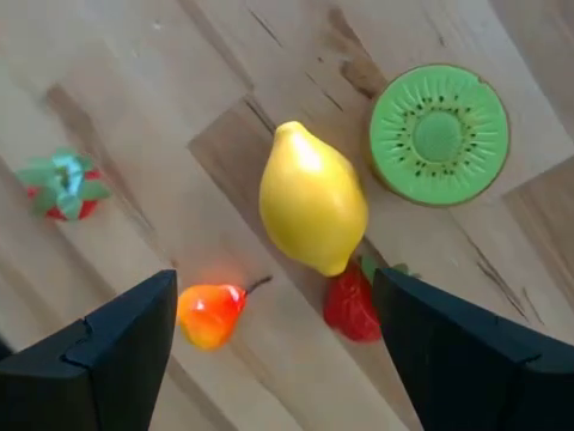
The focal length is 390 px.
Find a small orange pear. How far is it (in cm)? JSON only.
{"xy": [211, 314], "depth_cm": 18.6}
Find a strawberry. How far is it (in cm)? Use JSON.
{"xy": [352, 302], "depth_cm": 16.1}
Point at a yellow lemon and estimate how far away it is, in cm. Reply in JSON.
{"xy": [313, 212], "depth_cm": 14.5}
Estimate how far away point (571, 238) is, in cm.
16.4
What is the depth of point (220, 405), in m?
0.230
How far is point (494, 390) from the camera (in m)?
0.063
